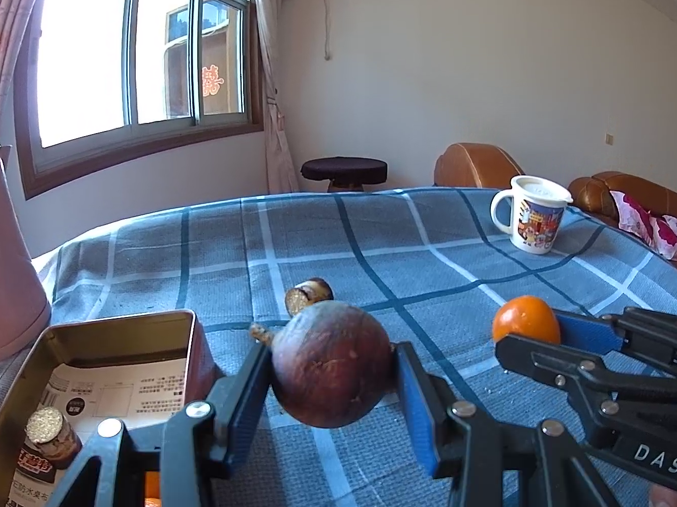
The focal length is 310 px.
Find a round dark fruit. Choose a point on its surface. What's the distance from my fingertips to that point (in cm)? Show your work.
Where the fingertips would meet: at (330, 351), depth ~ 13.1 cm
Round dark fruit: at (331, 364), depth ~ 9.8 cm
Forward = object depth - fingertip depth = 9.8 - 13.1 = -3.3 cm
Right of the fingertips ~ 0.0 cm
Down from the fingertips ~ -0.4 cm
Total distance = sqrt(forward**2 + right**2 + down**2) = sqrt((-3.3)**2 + 0.0**2 + (-0.4)**2) = 3.3 cm
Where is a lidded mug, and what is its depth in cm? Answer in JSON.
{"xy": [531, 214], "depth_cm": 36.8}
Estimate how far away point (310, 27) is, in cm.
194.3
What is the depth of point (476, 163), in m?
1.231
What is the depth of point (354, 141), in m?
2.339
